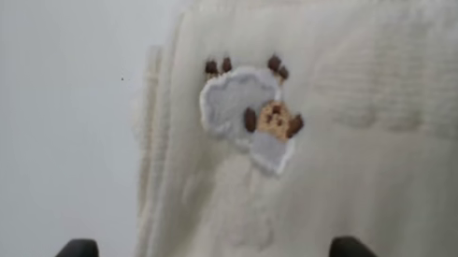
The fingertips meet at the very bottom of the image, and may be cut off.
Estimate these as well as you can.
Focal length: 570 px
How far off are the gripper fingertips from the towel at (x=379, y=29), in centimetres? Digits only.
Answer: 6.0
